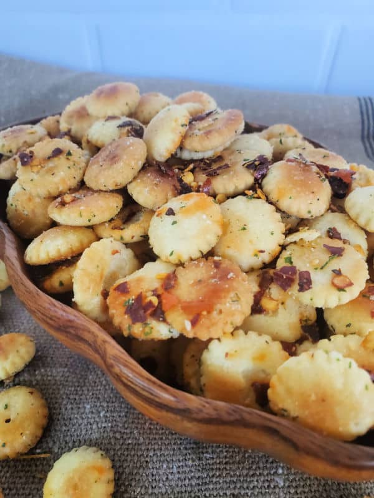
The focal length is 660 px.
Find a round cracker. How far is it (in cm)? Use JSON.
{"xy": [323, 271], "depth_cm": 18.2}
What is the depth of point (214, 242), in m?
0.185
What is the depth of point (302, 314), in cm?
18.7
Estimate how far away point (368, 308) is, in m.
0.181
